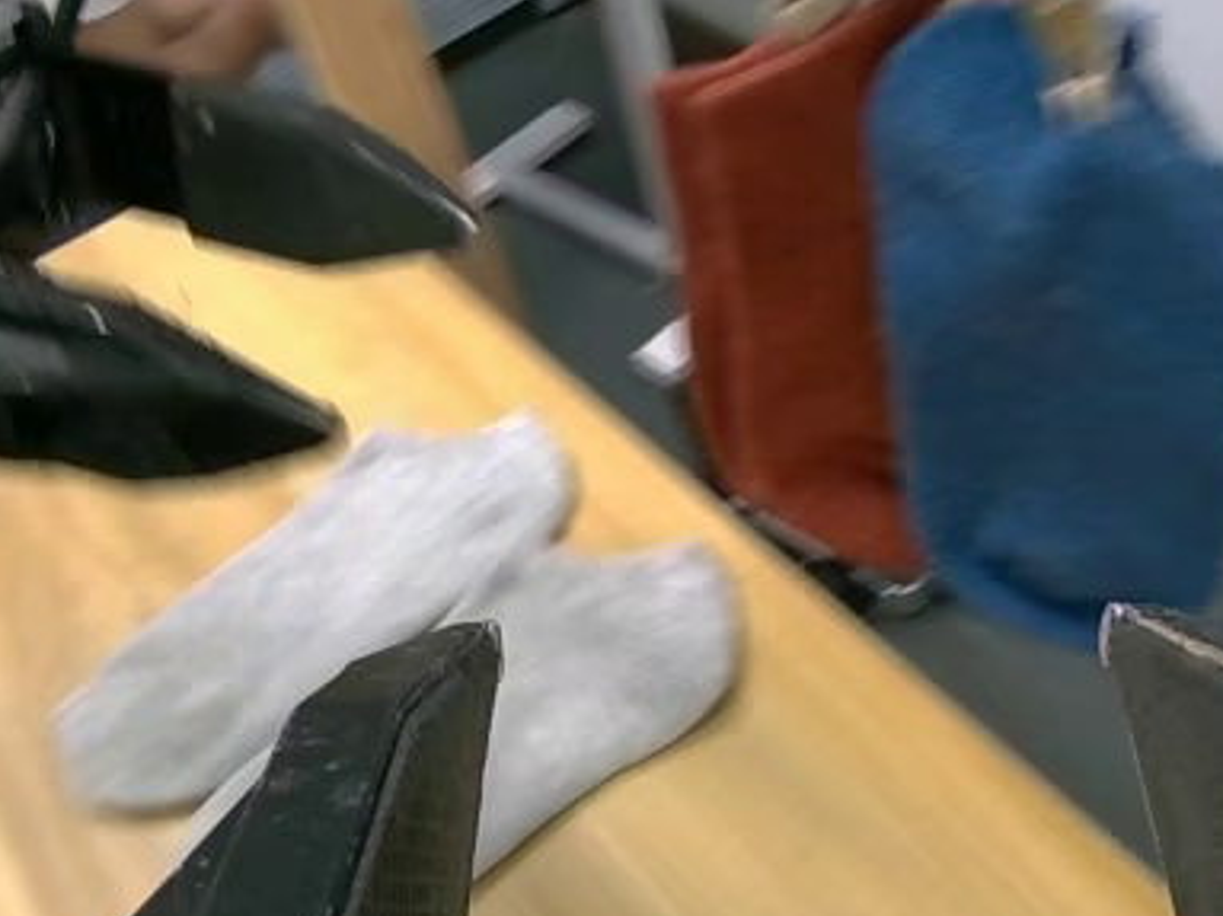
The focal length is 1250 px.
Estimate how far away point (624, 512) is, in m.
0.432
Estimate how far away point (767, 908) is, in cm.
34.5
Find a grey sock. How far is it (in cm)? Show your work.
Position in the image: (416, 521)
Opposite edges: (68, 780), (542, 427)
Size in the image = sqrt((542 - 68)**2 + (780 - 427)**2) = 591 px
Actual size ~ 19.1 cm
Depth = focal length * actual size / size in the image = 1250 * 19.1 / 591 = 40.4 cm
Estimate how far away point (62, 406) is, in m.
0.160
